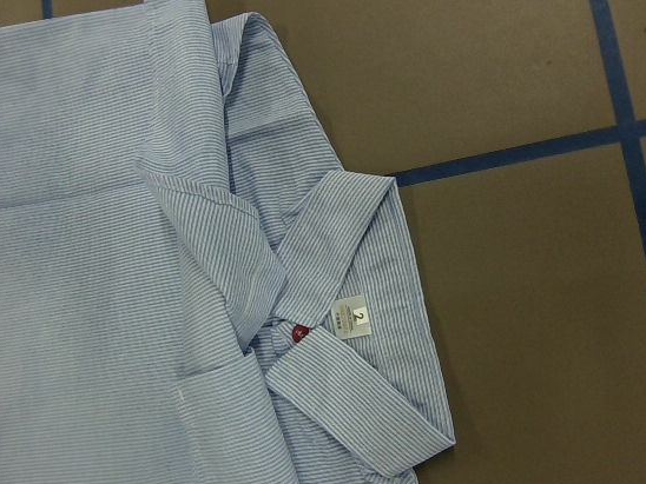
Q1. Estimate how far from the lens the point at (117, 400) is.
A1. around 15.0 inches

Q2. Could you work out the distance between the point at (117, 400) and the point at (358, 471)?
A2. around 6.9 inches

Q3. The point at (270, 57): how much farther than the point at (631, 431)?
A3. around 2.8 inches

